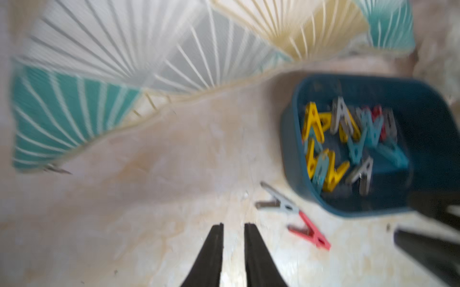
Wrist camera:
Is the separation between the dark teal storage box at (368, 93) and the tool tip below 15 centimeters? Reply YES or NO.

NO

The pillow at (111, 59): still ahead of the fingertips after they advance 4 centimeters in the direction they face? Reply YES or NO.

YES

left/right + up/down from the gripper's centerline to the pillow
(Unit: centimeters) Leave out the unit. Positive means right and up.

[-8.0, 8.6]

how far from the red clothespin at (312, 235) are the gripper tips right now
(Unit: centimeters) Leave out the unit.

17.0

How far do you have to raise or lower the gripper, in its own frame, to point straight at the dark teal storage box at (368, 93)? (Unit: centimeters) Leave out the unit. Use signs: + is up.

3.9

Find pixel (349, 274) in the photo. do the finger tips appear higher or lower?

higher

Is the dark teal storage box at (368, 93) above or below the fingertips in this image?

above

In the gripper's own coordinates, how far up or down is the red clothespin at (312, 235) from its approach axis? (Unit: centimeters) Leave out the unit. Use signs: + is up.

-11.0

